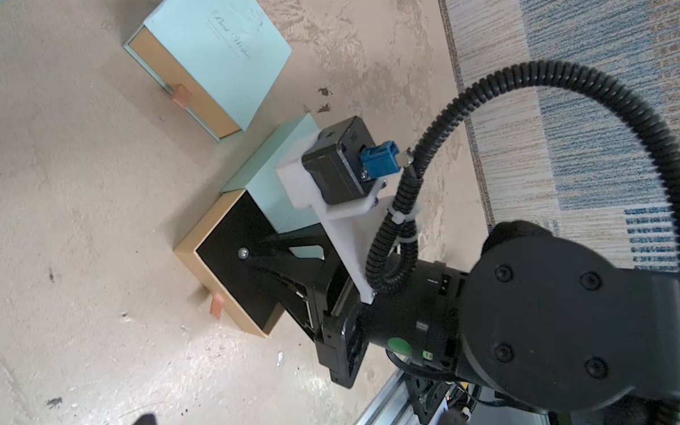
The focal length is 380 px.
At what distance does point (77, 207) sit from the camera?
21.2 centimetres

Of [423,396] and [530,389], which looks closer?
[530,389]

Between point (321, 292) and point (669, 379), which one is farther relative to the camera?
point (321, 292)

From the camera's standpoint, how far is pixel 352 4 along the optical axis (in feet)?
1.48

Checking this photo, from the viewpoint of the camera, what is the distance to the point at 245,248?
0.873ft

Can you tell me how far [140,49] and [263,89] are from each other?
0.286 feet

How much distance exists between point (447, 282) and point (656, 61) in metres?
0.54

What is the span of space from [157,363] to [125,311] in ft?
0.13

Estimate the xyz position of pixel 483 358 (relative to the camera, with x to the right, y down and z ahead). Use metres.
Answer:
(0.053, 0.051, 0.151)

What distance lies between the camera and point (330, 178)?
19.4 centimetres

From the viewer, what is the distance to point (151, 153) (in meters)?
0.25

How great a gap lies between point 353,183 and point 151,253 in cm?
14.7

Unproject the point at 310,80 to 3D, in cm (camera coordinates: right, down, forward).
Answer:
(-3.2, -12.4, 38.1)

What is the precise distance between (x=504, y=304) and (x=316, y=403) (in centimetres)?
24.8

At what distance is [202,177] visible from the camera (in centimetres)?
27.7

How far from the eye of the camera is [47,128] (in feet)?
0.67

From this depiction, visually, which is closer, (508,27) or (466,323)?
(466,323)

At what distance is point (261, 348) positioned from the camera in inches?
12.00

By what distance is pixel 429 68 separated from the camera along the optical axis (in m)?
0.59

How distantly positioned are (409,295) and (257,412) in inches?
6.33

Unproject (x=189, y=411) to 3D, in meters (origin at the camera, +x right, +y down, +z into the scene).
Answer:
(-0.104, 0.127, 0.253)

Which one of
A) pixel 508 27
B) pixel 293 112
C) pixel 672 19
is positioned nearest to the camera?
pixel 293 112

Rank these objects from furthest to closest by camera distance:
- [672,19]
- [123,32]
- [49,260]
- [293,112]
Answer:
[672,19]
[293,112]
[123,32]
[49,260]
